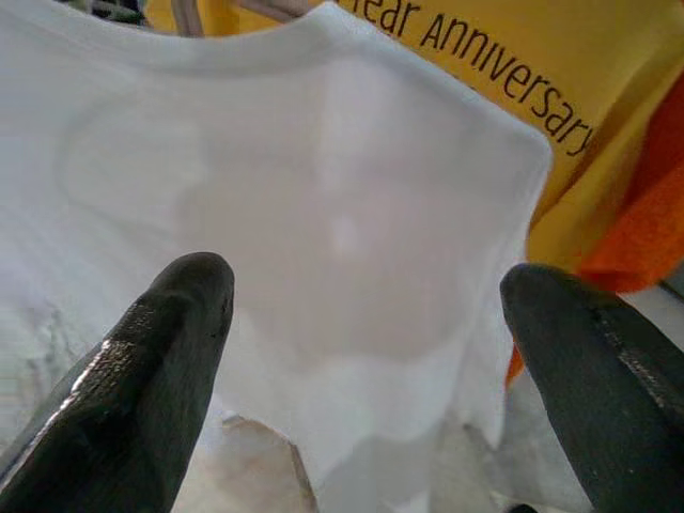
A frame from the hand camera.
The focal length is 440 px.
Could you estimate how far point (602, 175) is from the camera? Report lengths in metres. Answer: It's roughly 0.308 metres from the lens.
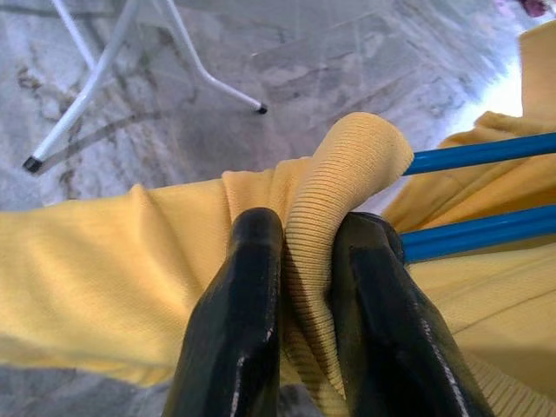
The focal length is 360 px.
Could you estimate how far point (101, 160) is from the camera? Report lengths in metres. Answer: It's roughly 0.781 metres from the lens.
